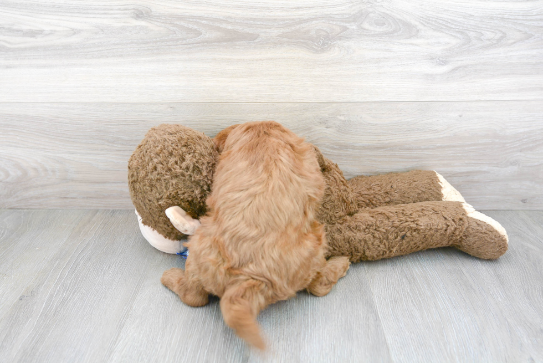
- Which of the brown plush toy @ (342, 207) or the golden brown puppy @ (259, 229) is the shorter distance from the camera?
- The golden brown puppy.
- Would a 49 centimeters slot accommodate the golden brown puppy @ (259, 229) widthwise? (yes/no)
- Yes.
- Okay, and how long is the brown plush toy @ (342, 207)?
- 65.7 centimeters.
